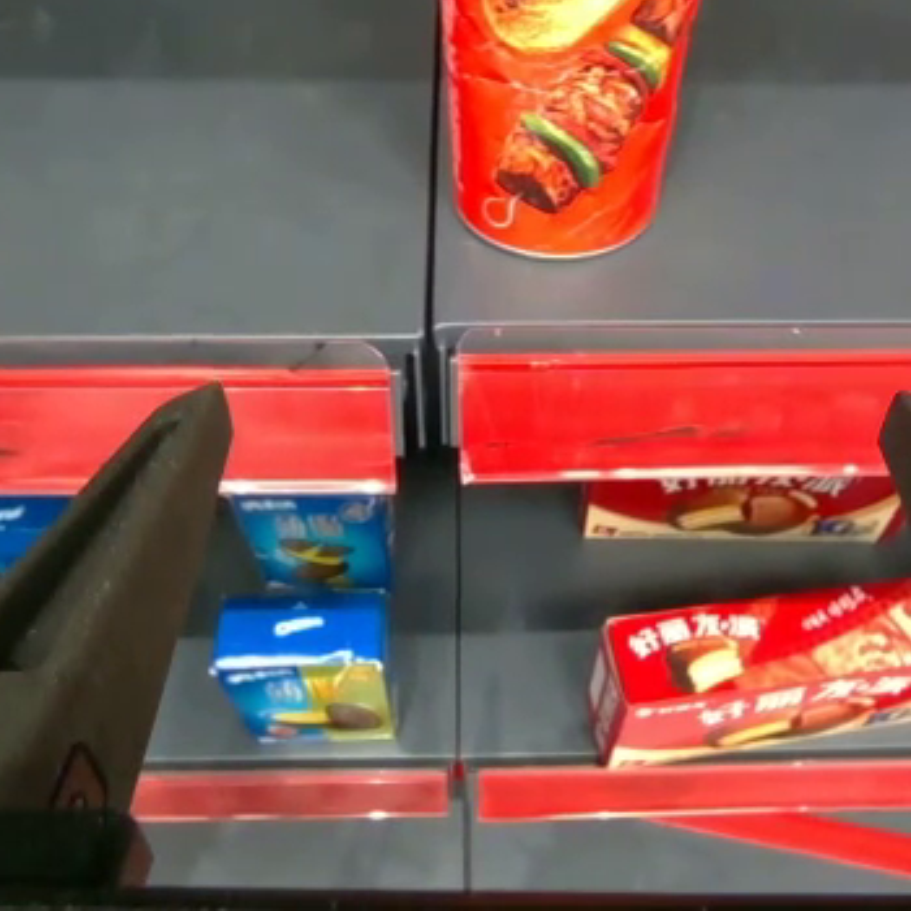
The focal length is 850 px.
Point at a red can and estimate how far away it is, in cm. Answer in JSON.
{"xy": [566, 40], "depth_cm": 21.1}
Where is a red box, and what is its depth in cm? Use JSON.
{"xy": [740, 675], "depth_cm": 49.7}
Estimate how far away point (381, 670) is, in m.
0.486
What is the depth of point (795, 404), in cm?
25.3
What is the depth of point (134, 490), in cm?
9.8
